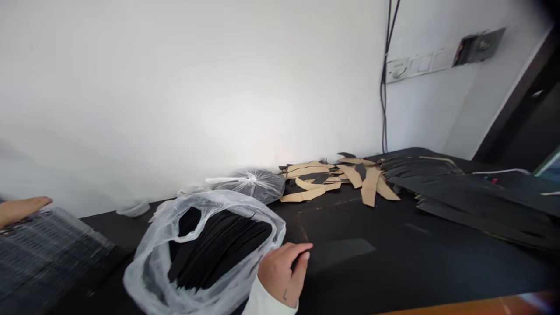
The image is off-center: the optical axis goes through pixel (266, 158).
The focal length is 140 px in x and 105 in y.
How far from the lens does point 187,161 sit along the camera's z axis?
85.4 centimetres

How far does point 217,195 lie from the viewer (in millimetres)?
525

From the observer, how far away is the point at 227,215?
0.470 metres

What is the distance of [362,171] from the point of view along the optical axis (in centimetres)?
59.0

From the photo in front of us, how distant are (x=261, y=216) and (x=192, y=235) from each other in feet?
0.685

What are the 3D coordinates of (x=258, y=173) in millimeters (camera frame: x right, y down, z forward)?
(-34, 91, 619)

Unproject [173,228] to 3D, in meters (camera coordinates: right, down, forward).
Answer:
(-0.291, 0.293, 0.437)

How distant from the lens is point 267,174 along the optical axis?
1.985ft

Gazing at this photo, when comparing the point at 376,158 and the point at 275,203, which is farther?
the point at 376,158

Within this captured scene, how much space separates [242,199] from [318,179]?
337mm

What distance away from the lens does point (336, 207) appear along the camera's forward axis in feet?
1.524

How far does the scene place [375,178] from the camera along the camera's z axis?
52.4 cm

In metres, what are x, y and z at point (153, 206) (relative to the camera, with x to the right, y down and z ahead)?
(-0.621, 0.357, 0.767)

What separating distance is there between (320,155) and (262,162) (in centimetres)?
30.6

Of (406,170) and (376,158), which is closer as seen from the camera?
(406,170)

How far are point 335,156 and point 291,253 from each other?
61.6 centimetres

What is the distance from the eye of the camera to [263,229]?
1.318 feet

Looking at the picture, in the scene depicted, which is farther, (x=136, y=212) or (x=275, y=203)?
(x=136, y=212)

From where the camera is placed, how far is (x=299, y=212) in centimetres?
48.8

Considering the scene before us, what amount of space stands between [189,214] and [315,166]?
57.8 centimetres

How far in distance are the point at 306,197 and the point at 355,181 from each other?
0.700ft
